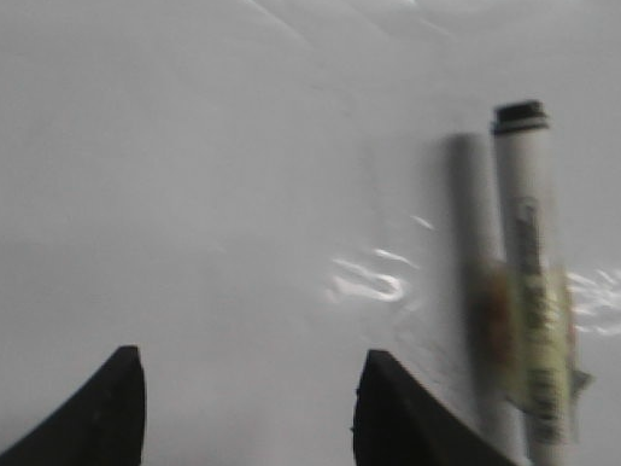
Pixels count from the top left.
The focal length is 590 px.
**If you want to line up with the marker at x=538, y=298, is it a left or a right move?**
right

